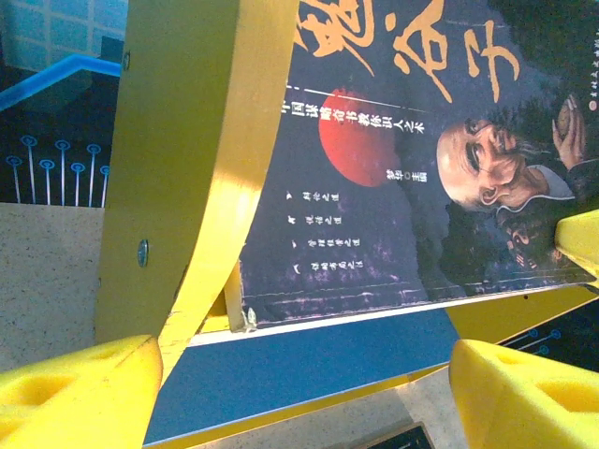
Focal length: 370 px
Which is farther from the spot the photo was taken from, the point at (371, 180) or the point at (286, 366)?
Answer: The point at (286, 366)
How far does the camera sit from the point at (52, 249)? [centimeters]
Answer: 51.6 centimetres
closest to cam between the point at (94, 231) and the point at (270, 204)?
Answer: The point at (270, 204)
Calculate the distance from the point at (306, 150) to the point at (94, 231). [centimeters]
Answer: 54.0 centimetres
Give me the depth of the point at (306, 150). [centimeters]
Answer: 12.6 centimetres
